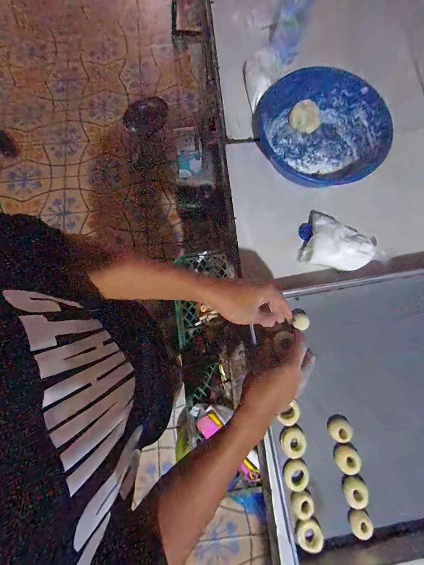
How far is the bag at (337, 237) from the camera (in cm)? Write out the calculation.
Opposite edges: (298, 232), (376, 252)
Real size ≈ 16.0 cm
Apparent size = √((376 - 298)² + (252 - 232)²) = 81 px
Focal length ≈ 260 px
Depth = focal length · real size / apparent size = 260 · 16.0 / 81 = 51.4 cm
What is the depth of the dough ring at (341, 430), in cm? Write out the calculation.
Opposite edges: (340, 414), (340, 443)
Real size ≈ 5.2 cm
Apparent size = 443 - 414 = 29 px
Depth = focal length · real size / apparent size = 260 · 5.2 / 29 = 46.6 cm
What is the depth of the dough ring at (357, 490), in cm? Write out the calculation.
Opposite edges: (349, 476), (362, 509)
Real size ≈ 6.2 cm
Apparent size = √((362 - 349)² + (509 - 476)²) = 35 px
Depth = focal length · real size / apparent size = 260 · 6.2 / 35 = 46.1 cm
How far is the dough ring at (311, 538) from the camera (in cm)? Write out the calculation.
Opposite edges: (312, 518), (312, 554)
Real size ≈ 6.0 cm
Apparent size = 554 - 518 = 36 px
Depth = focal length · real size / apparent size = 260 · 6.0 / 36 = 43.3 cm
